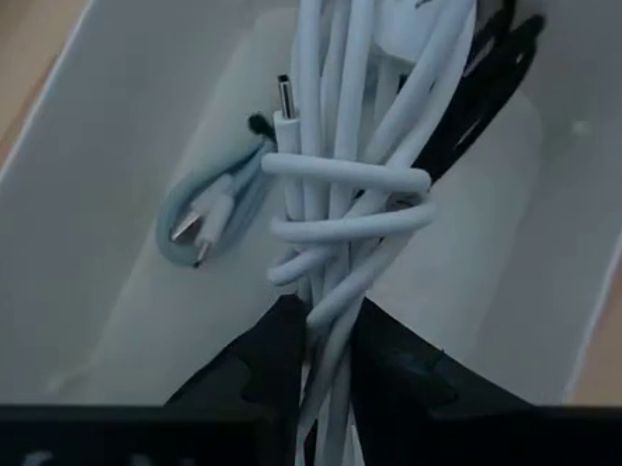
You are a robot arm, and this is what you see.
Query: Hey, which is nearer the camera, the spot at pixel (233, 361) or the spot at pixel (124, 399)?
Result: The spot at pixel (233, 361).
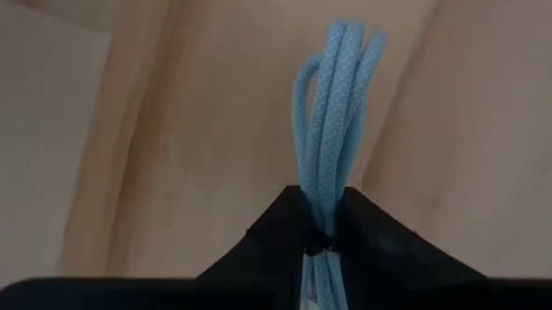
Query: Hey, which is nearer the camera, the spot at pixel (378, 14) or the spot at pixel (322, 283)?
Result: The spot at pixel (322, 283).
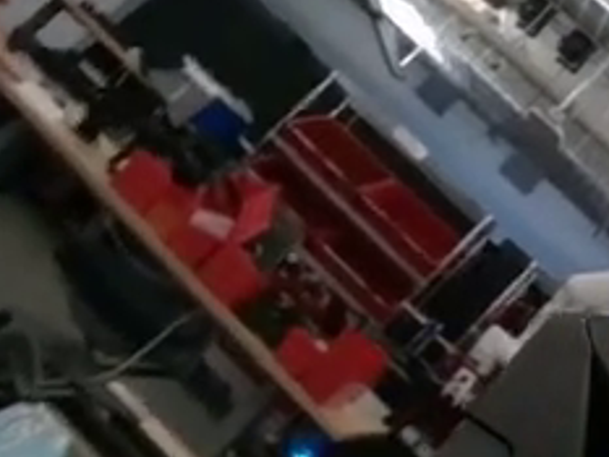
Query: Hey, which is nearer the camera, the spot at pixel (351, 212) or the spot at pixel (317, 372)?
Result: The spot at pixel (317, 372).
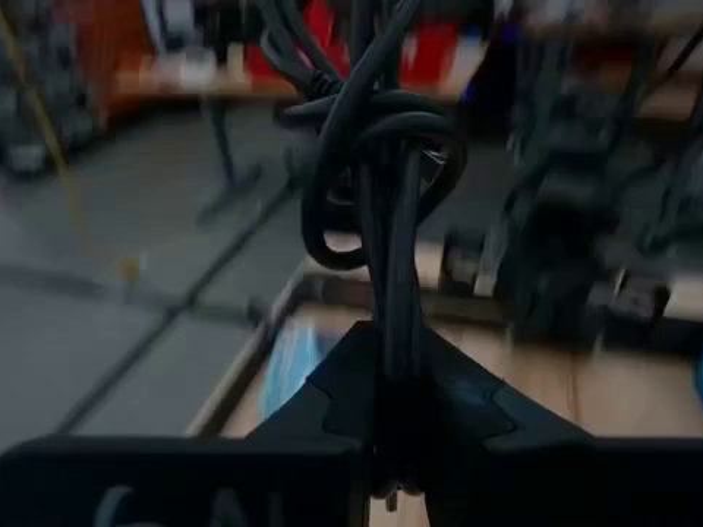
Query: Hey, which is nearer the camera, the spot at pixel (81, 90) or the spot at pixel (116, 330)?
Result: The spot at pixel (116, 330).
